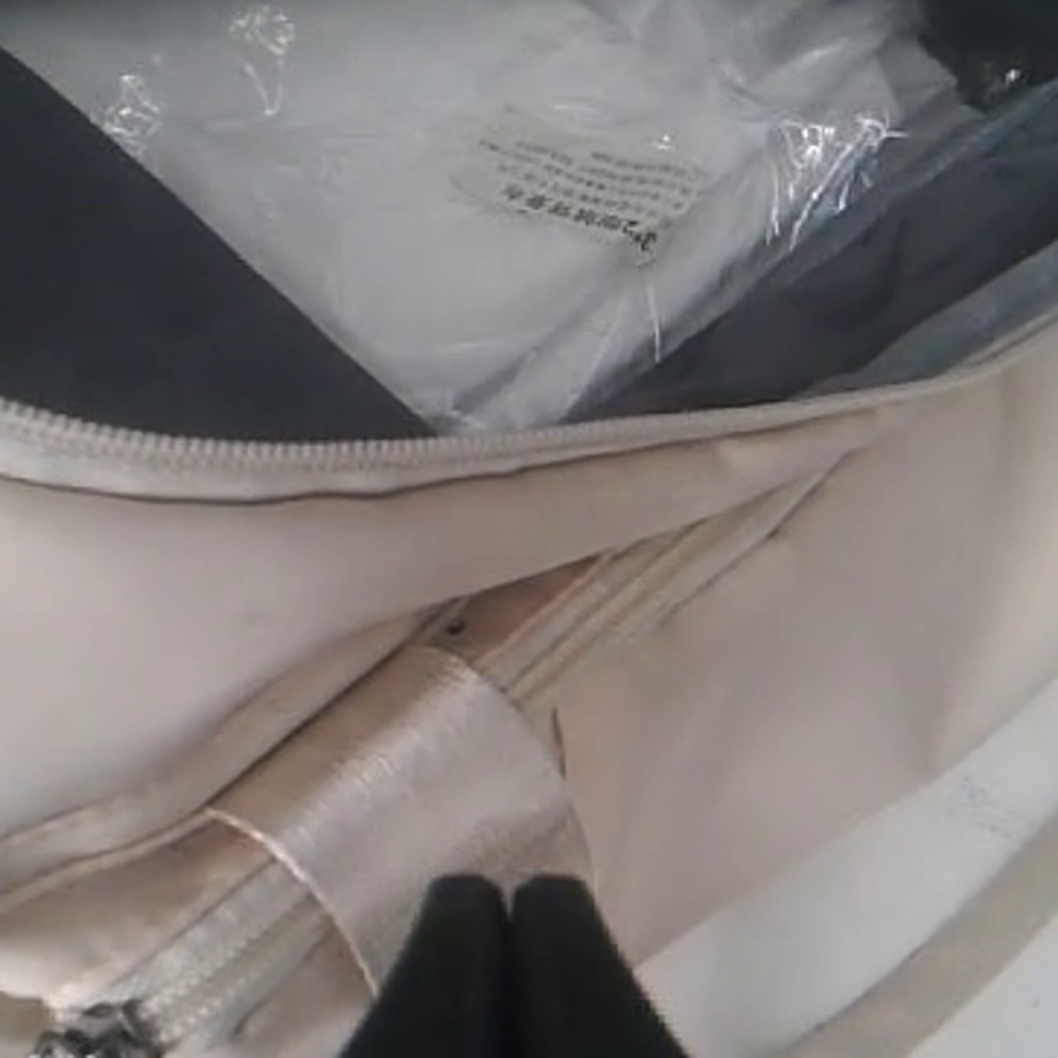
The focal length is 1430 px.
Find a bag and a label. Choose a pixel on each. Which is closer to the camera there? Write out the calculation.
Bag: pixel (62, 651), depth ≈ 16.6 cm
Label: pixel (613, 190), depth ≈ 37.2 cm
Depths: 16.6 < 37.2
Answer: bag
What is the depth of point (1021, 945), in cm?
33.4
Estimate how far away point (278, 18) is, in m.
0.378
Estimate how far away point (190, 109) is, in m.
0.367
